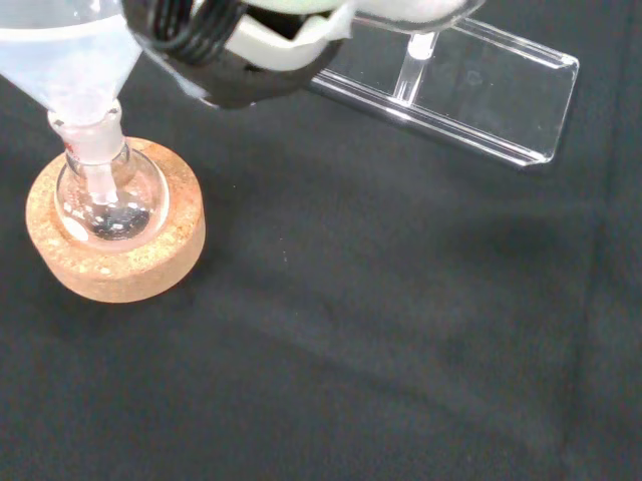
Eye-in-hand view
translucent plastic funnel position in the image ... (58, 62)
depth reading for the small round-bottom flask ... 26.7 cm
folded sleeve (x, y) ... No folded sleeve in view
